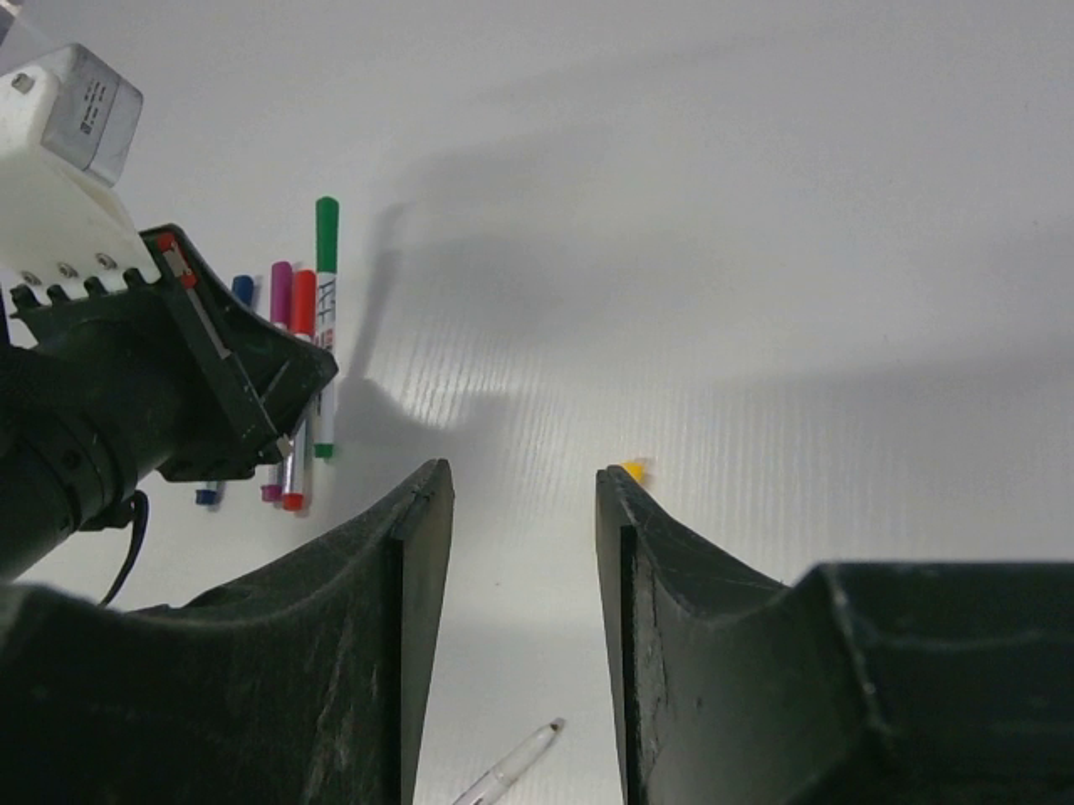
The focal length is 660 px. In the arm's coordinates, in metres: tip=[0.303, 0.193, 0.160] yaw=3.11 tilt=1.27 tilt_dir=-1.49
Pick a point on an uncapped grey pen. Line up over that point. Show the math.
Uncapped grey pen: pixel (512, 763)
Spot straight below the gripper: (657, 558)
Offset right in the image ≈ -0.063 m
Offset up in the image ≈ -0.081 m
Image right, in the arm's axes = (cos(yaw), sin(yaw)) = (cos(3.11), sin(3.11)) = (-1.000, 0.032)
Image up, in the arm's axes = (-sin(yaw), cos(yaw)) = (-0.032, -1.000)
Move = offset right * image right + offset up * image up = -0.063 * (-1.000, 0.032) + (-0.081) * (-0.032, -1.000) = (0.066, 0.079) m
New position = tip + move = (0.303, 0.193) + (0.066, 0.079) = (0.369, 0.272) m
Distance to move = sqrt(0.066^2 + 0.079^2) = 0.103 m
Lined up already (within 0.02 m)? 0.103 >= 0.02, so no
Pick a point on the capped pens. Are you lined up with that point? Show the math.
Capped pens: pixel (304, 299)
Spot straight below the gripper: (657, 558)
Offset right in the image ≈ -0.195 m
Offset up in the image ≈ 0.153 m
Image right, in the arm's axes = (cos(yaw), sin(yaw)) = (cos(3.11), sin(3.11)) = (-1.000, 0.032)
Image up, in the arm's axes = (-sin(yaw), cos(yaw)) = (-0.032, -1.000)
Move = offset right * image right + offset up * image up = -0.195 * (-1.000, 0.032) + 0.153 * (-0.032, -1.000) = (0.190, -0.159) m
New position = tip + move = (0.303, 0.193) + (0.190, -0.159) = (0.493, 0.034) m
Distance to move = sqrt(0.190^2 + (-0.159)^2) = 0.248 m
Lined up (within 0.02 m)? 0.248 >= 0.02, so no
